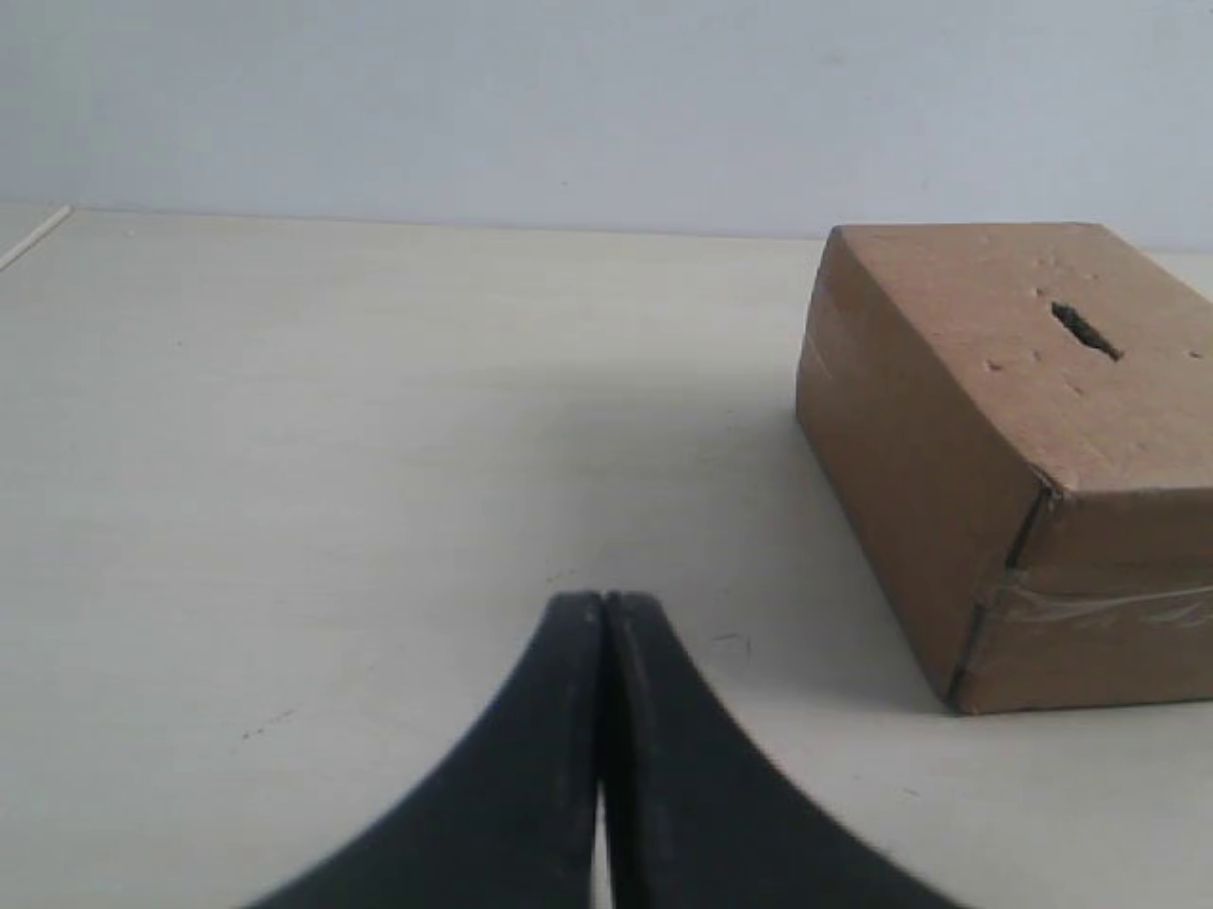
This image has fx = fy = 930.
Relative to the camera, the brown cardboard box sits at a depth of 295 millimeters.
